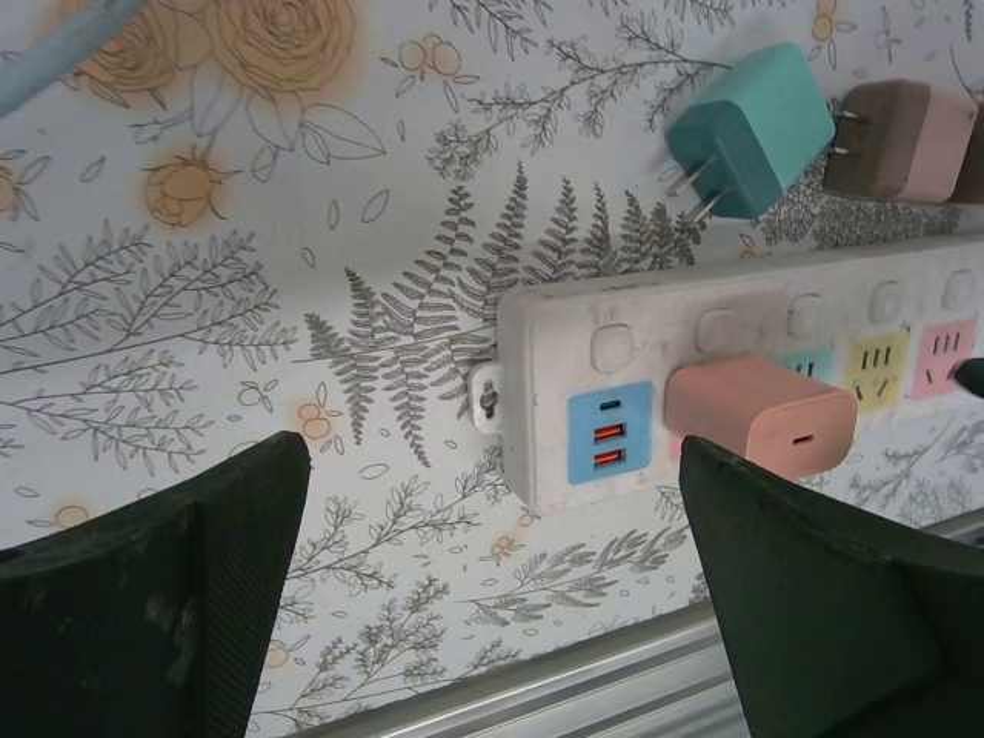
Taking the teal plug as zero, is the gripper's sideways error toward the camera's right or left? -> Left.
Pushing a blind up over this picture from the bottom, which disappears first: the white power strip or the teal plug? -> The white power strip.
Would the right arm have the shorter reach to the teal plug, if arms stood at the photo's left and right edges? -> Yes.
